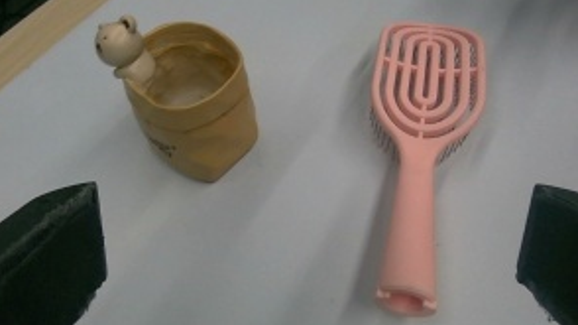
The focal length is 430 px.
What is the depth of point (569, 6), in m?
0.36
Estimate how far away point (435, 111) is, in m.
0.28
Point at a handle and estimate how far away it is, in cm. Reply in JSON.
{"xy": [404, 294], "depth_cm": 22.1}
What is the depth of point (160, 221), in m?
0.28
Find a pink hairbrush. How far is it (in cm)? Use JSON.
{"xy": [427, 81], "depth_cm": 29.0}
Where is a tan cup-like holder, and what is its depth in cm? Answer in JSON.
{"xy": [193, 107], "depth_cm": 23.3}
